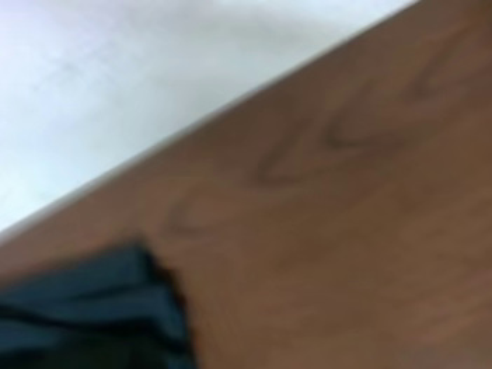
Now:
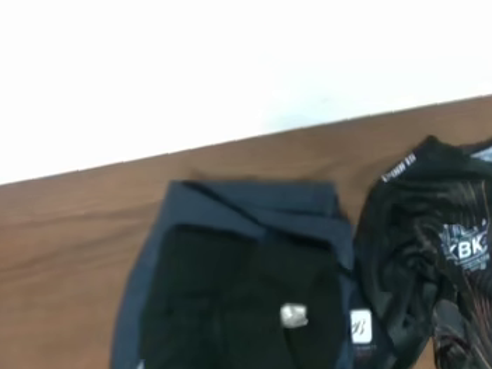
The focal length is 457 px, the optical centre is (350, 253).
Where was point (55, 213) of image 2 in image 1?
out of view
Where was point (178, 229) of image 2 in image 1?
out of view
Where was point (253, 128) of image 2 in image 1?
[34, 202]
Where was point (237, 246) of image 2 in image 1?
[25, 368]
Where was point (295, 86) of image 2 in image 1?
[46, 144]
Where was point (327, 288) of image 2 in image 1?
out of view
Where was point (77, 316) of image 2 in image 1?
out of view
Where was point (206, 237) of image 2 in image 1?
out of view
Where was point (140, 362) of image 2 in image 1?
out of view
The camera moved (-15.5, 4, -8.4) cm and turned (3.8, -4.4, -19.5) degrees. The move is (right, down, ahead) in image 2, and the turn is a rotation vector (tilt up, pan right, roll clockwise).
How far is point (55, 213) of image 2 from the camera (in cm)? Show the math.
Same point in image 1: out of view, so can't triangulate
Depth by eye ≈ 65.0 cm
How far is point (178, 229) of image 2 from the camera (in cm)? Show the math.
Same point in image 1: out of view, so can't triangulate
Depth by eye ≈ 51.1 cm
